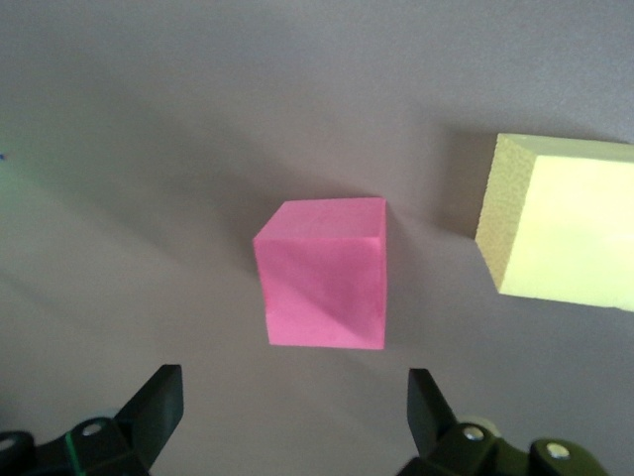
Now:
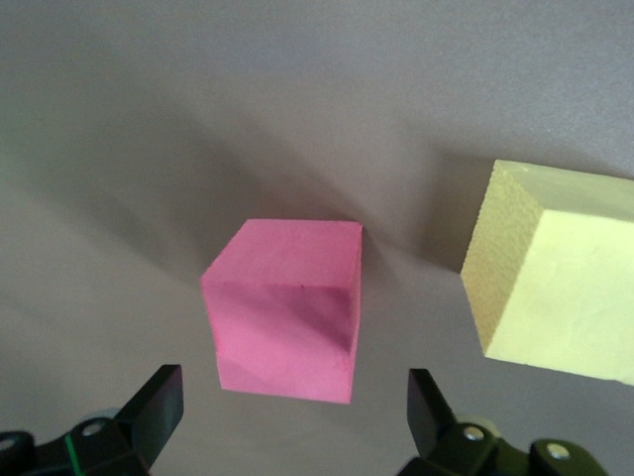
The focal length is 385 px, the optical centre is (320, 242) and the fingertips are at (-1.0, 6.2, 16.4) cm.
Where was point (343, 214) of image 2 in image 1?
[368, 193]
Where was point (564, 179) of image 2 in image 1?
[557, 142]
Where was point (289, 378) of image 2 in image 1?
[330, 328]
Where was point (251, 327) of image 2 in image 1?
[295, 282]
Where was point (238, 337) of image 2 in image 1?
[284, 293]
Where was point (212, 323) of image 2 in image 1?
[262, 281]
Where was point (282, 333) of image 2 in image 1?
[323, 286]
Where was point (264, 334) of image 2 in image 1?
[307, 289]
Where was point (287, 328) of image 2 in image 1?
[325, 282]
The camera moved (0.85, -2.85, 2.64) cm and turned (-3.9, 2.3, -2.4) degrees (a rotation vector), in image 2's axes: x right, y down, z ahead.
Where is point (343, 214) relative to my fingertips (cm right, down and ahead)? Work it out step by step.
Same point in image 1: (368, 193)
Lens distortion: small
With the camera's turn undone = (368, 193) rotated by (3.9, -2.3, 2.4) degrees = (355, 168)
Disparity in y = 168 − 214 = -46 px
Pixels from centre = 168 − 242 = -74 px
Depth = (focal length × move down − pixels from centre × move ahead) ÷ disparity = (385 × (-2.85) − (-74) × 2.64) ÷ (-46) = (-1097.25 − (-195.36)) ÷ (-46) = -901.89 ÷ (-46) = 19.6 cm
Right of the camera = (x − centre x) × depth ÷ focal length = (343 − 320) × 19.6 ÷ 385 = 1.2 cm
Down from the camera = (y − centre y) × depth ÷ focal length = (214 − 242) × 19.6 ÷ 385 = -1.4 cm
From the fingertips = (right, down, depth) − fingertips = (1.2, -1.4, 19.6) − (-1.0, 6.2, 16.4) = (2.2, -7.6, 3.2) cm
Between the fingers? no
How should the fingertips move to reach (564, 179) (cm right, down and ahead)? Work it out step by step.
Same point in image 1: (557, 142)
Lens distortion: small
With the camera's turn undone = (557, 142) rotated by (3.9, -2.3, 2.4) degrees = (545, 126)
Disparity in y = 126 − 179 = -53 px
Pixels from centre = 126 − 242 = -116 px
Depth = (focal length × move down − pixels from centre × move ahead) ÷ disparity = (385 × (-2.85) − (-116) × 2.64) ÷ (-53) = (-1097.25 − (-306.24)) ÷ (-53) = -791.01 ÷ (-53) = 14.9 cm
Right of the camera = (x − centre x) × depth ÷ focal length = (564 − 320) × 14.9 ÷ 385 = 9.4 cm
Down from the camera = (y − centre y) × depth ÷ focal length = (179 − 242) × 14.9 ÷ 385 = -2.4 cm
From the fingertips = (right, down, depth) − fingertips = (9.4, -2.4, 14.9) − (-1.0, 6.2, 16.4) = (10.4, -8.6, -1.5) cm
Between the fingers? no
